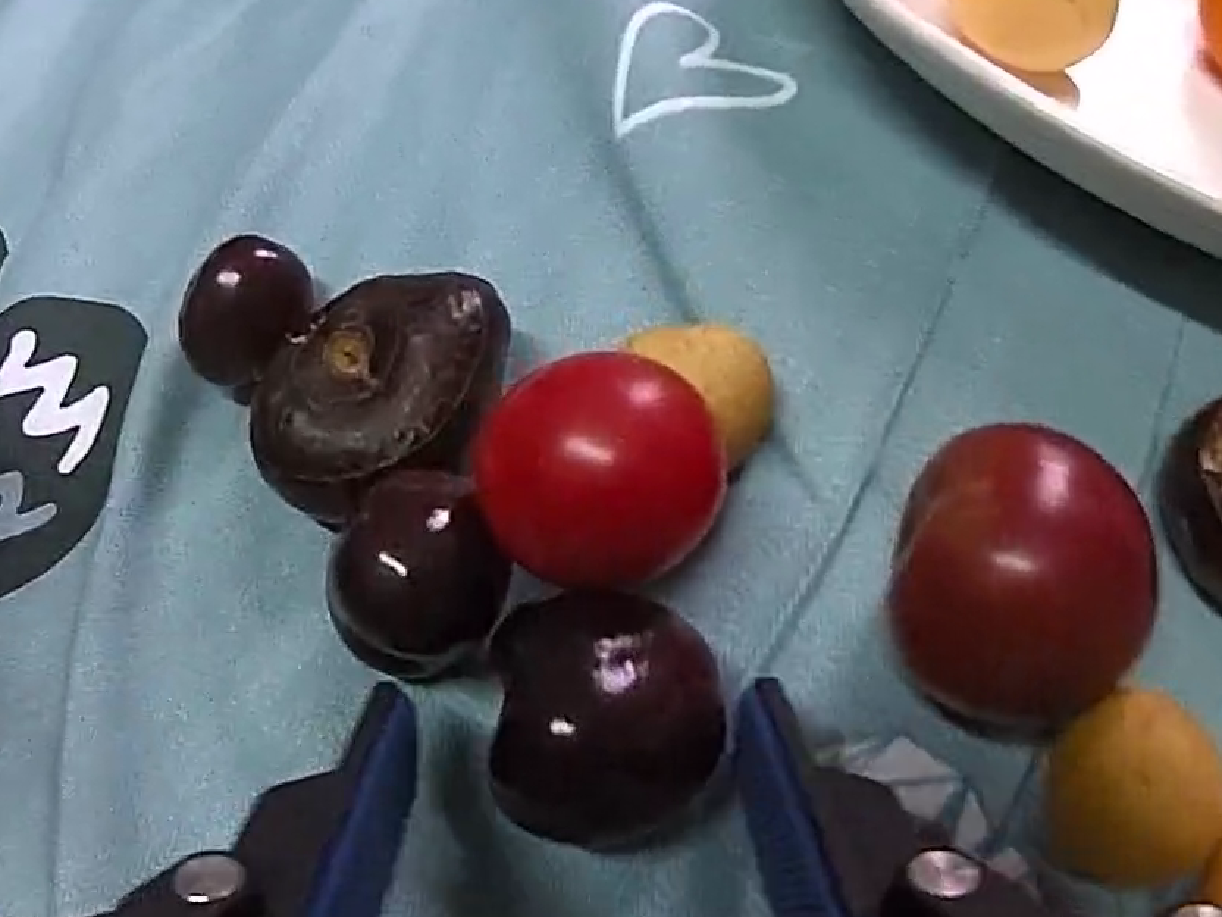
[request] Is the small red tomato at x=602, y=475 small enough across to fit a 2cm opening? (Y/N)
[reply] N
